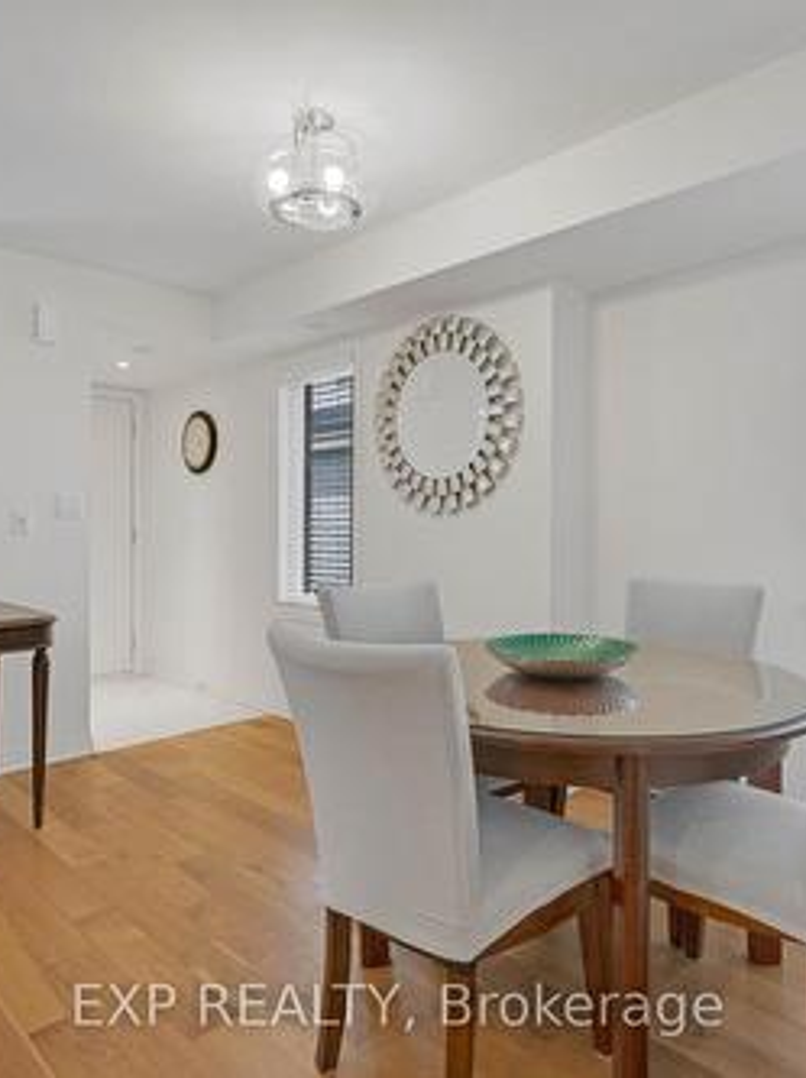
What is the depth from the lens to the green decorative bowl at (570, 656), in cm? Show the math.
Opposite edges: (488, 650), (636, 650)
Real size across the line of sight ≈ 36.7 cm
Apparent size = 636 − 488 = 148 px
Focal length ≈ 770 px
Distance = focal length × real size ÷ apparent size = 770 × 36.7 ÷ 148 = 190.9 cm
